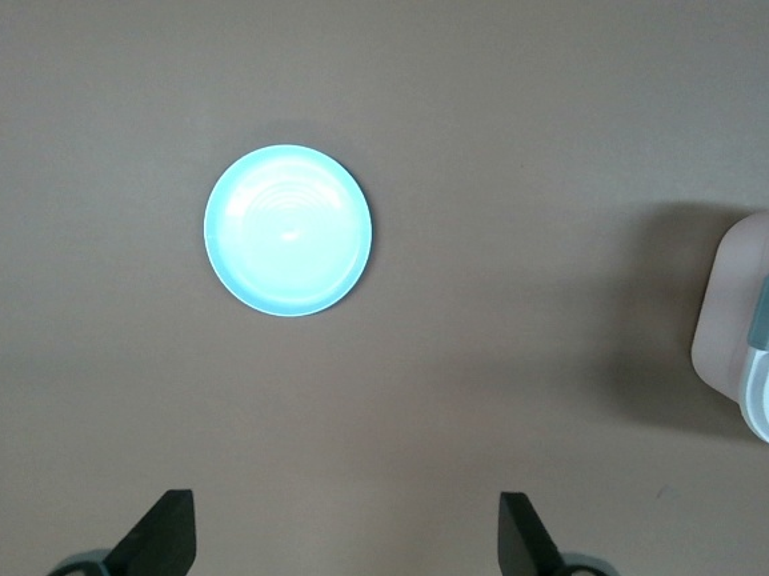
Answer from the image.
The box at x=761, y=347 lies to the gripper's right.
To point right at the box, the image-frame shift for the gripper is up.
